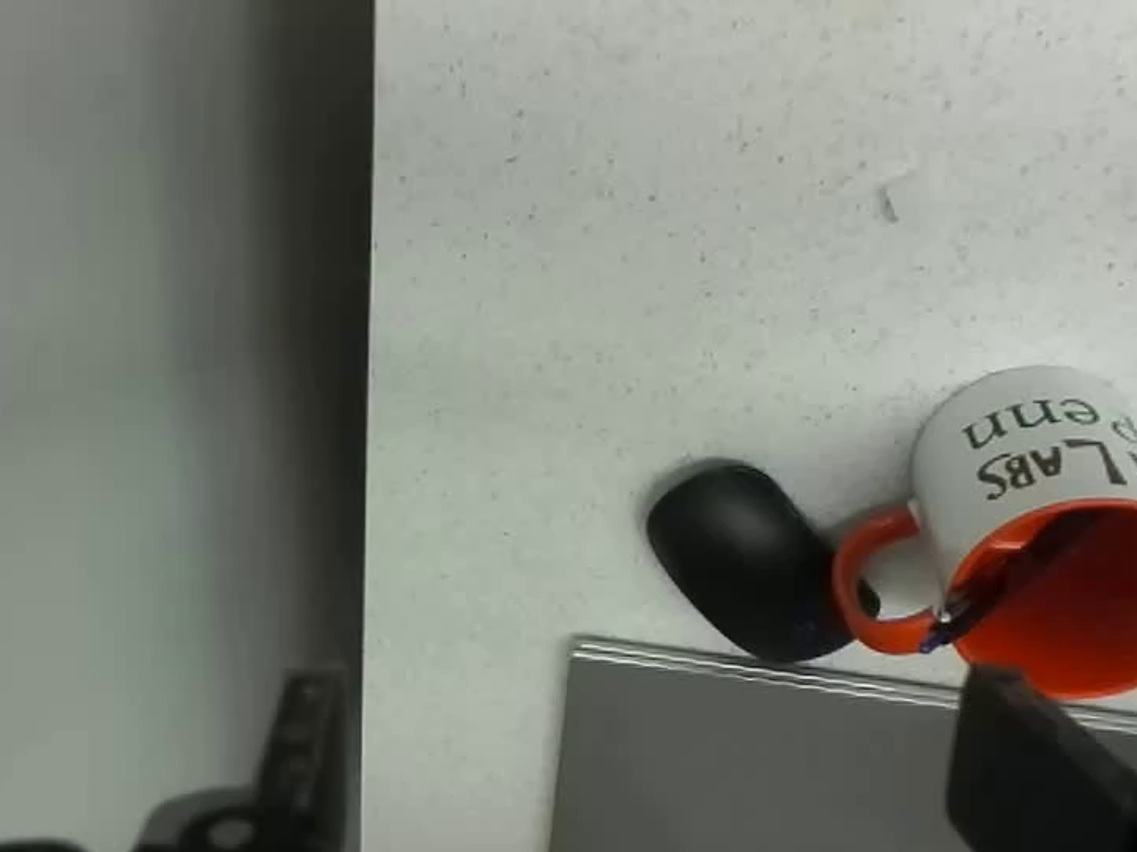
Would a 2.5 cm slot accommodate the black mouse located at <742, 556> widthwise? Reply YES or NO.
NO
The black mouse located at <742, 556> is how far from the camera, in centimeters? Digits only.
48.8
